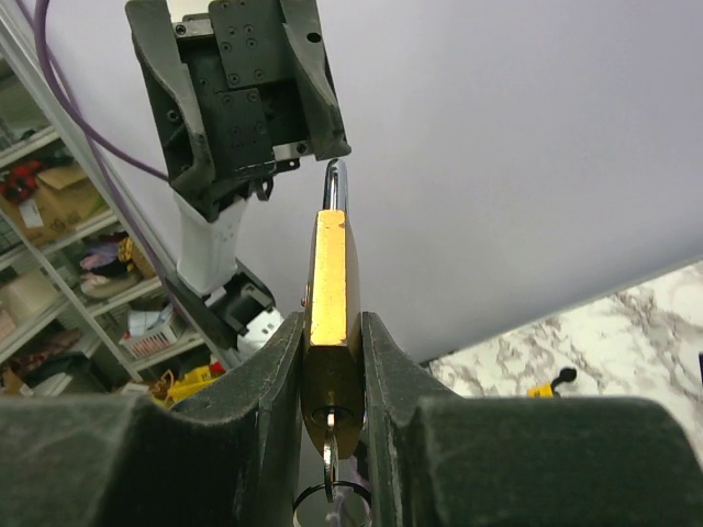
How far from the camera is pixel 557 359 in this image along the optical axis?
67.2 cm

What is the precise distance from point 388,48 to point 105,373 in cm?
256.9

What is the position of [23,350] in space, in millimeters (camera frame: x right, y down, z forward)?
(-1747, 449, 2250)

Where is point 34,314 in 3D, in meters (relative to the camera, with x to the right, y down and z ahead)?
(-1.614, 0.246, 2.150)

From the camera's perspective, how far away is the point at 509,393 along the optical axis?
0.656 meters

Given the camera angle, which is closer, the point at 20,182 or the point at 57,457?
the point at 57,457

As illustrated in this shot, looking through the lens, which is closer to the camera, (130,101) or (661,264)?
(130,101)

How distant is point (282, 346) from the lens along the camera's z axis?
111 millimetres

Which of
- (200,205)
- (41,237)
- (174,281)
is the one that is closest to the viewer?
(200,205)

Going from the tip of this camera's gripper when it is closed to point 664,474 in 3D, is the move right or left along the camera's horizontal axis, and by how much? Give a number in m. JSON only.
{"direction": "right", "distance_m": 0.029}

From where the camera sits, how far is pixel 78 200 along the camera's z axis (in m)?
2.044

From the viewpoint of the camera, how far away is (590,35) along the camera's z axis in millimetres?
634

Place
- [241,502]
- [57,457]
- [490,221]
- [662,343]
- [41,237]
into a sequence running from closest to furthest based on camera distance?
[57,457] → [241,502] → [662,343] → [490,221] → [41,237]

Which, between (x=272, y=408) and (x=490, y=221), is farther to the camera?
(x=490, y=221)

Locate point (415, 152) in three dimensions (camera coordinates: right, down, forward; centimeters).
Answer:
(9.8, -18.2, 68.9)

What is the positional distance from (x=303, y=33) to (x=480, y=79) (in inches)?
19.50

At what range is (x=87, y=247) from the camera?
2.220 meters

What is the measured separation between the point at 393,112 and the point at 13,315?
2.245 m

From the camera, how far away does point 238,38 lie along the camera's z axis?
0.813 feet

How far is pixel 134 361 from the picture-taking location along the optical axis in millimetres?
2374

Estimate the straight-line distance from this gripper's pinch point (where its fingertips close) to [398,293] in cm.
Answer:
64.4

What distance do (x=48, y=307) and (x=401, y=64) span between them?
2362 millimetres

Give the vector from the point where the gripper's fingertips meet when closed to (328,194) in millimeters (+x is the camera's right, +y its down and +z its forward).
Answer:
(-3, -45, 4)

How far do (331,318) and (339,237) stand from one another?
0.029m

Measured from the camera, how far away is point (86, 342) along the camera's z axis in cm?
240.7

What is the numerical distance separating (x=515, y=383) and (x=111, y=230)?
2.180m

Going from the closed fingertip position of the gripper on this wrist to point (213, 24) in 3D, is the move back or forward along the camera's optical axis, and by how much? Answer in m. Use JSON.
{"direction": "forward", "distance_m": 0.095}
